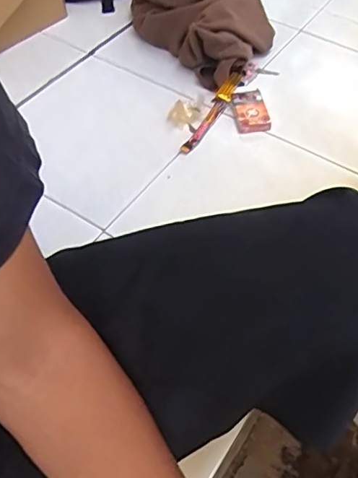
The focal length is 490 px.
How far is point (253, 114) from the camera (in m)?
0.83
